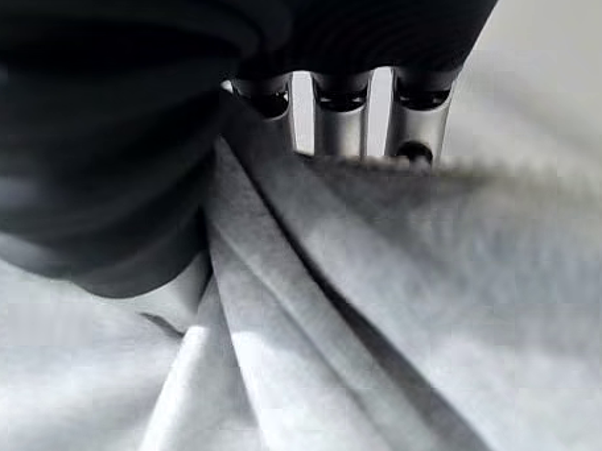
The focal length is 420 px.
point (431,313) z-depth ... 3 in
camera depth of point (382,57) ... 3 in
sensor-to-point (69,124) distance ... 2 in
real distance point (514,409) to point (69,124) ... 3 in
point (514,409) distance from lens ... 3 in
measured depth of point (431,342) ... 3 in
